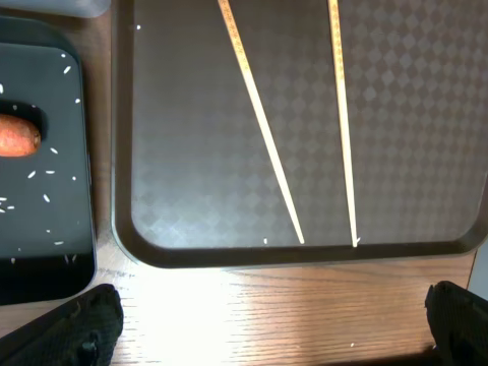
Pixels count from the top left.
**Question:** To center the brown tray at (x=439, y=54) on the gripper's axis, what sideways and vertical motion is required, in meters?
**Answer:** Right 0.166 meters; up 0.044 meters

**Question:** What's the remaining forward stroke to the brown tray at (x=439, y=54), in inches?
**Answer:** 10.9 inches

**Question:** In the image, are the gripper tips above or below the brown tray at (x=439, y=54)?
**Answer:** Below

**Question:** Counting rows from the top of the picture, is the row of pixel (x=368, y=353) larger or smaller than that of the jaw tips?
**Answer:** Larger

